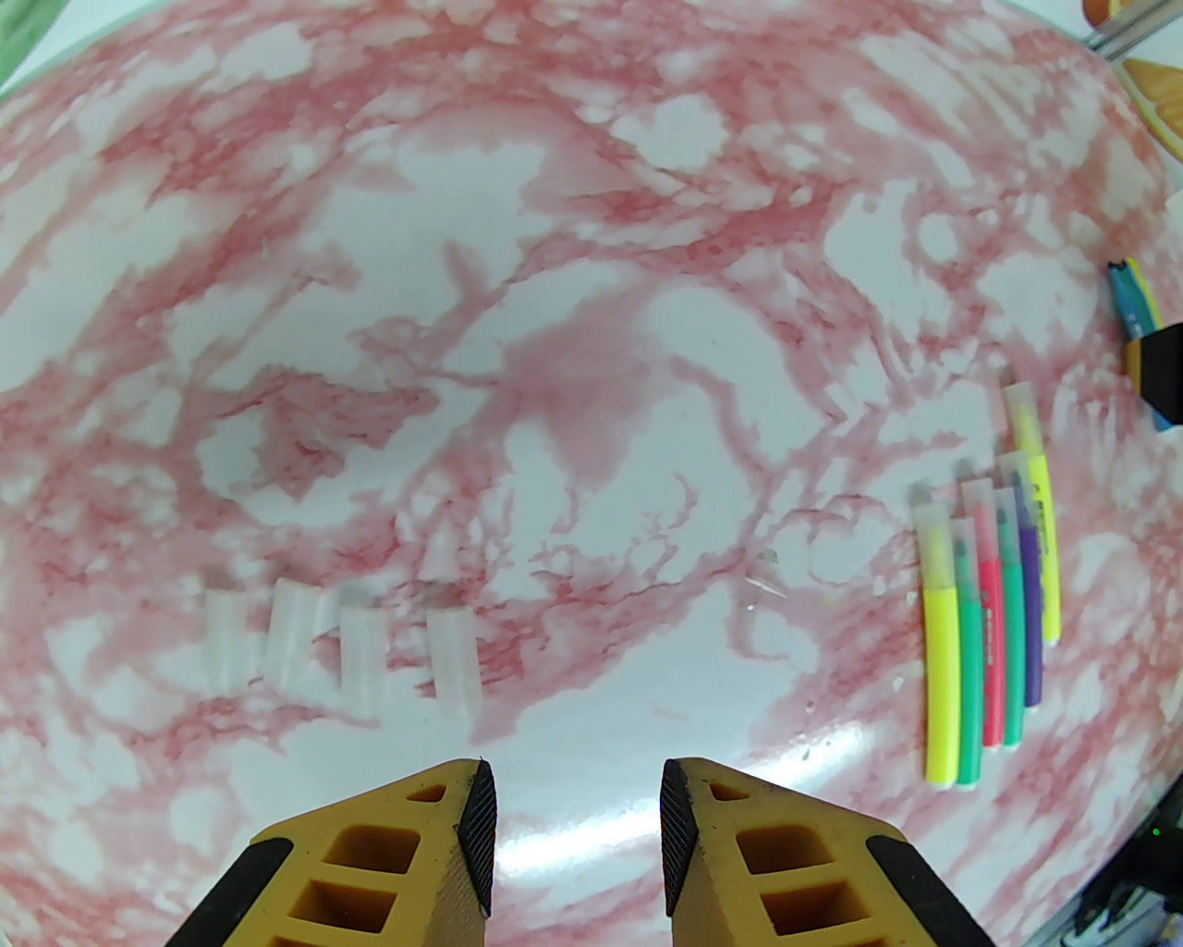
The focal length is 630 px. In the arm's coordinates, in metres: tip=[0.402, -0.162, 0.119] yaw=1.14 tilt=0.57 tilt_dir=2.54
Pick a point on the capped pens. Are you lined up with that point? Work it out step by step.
Capped pens: at (987, 609)
Where the gripper would land: (506, 644)
Error right in the picture ~ 0.203 m
Error up in the picture ~ -0.001 m
Picture right, in the arm's axes = (cos(yaw), sin(yaw)) = (cos(1.14), sin(1.14)) = (0.418, 0.909)
Picture up, in the arm's axes = (-sin(yaw), cos(yaw)) = (-0.909, 0.418)
Move = error right * picture right + error up * picture up = 0.203 * (0.418, 0.909) + (-0.001) * (-0.909, 0.418) = (0.086, 0.184) m
Target = tip + move = (0.402, -0.162) + (0.086, 0.184) = (0.488, 0.022) m
Distance to move = sqrt(0.086**2 + 0.184**2) = 0.203 m
Lined up (within 0.02 m)? 0.203 >= 0.02, so no
